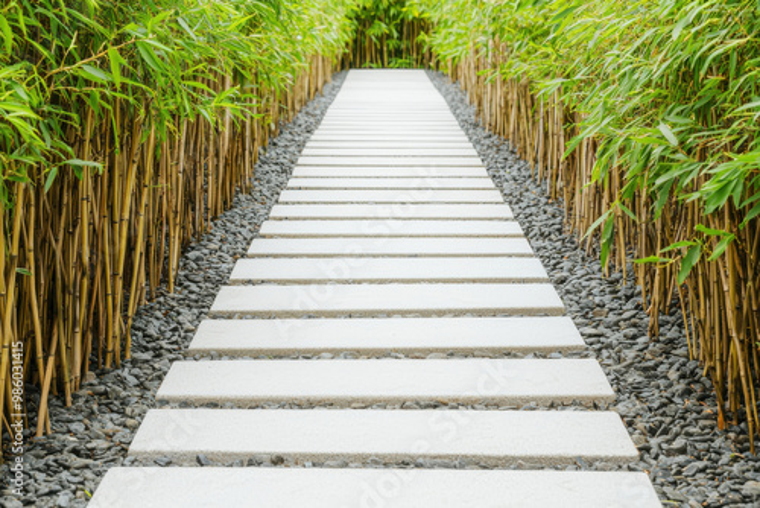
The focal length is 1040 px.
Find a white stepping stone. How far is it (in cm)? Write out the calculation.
Pixel: (380, 437)
Opposite edges: (134, 437), (631, 441)
Apparent size = √((631 - 134)² + (441 - 437)²) = 497 px
Physical size ≈ 119.0 cm
Distance from the camera = focal length × physical size / apparent size = 1040 × 119.0 / 497 = 249.0 cm
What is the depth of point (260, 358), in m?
2.92
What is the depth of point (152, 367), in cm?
288.0
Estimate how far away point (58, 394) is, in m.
2.68
